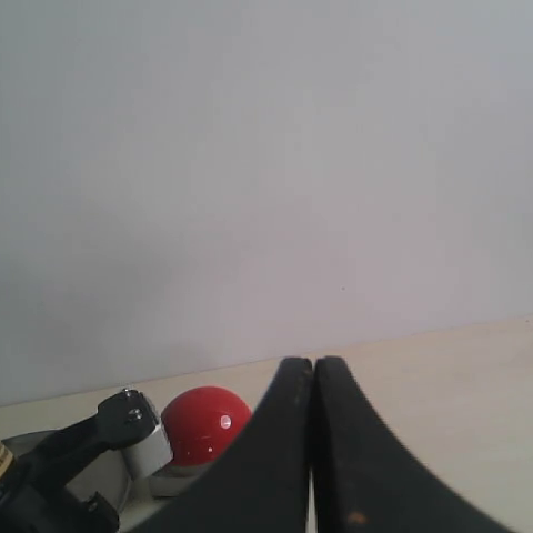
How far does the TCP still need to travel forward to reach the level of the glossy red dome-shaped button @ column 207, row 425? Around 289 mm to go.
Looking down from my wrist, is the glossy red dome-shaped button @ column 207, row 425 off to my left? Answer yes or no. Yes.
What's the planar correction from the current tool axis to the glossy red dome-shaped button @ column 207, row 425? It's 85 mm to the left and 239 mm down in the gripper's frame.
